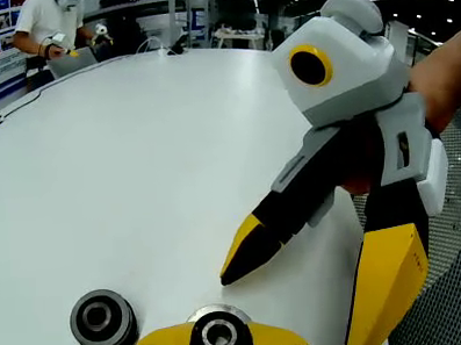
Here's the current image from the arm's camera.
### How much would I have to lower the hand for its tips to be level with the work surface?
3.1 cm

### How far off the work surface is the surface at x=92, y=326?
2.0 cm

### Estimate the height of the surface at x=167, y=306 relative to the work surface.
0.0 cm

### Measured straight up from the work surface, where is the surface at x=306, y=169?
6.8 cm

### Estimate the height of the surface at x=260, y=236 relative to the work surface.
3.5 cm

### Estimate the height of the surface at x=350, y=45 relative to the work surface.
15.2 cm

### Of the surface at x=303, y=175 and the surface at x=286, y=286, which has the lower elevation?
the surface at x=286, y=286

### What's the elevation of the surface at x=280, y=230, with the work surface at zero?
3.6 cm

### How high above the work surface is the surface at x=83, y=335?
1.8 cm

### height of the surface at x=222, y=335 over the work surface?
1.5 cm

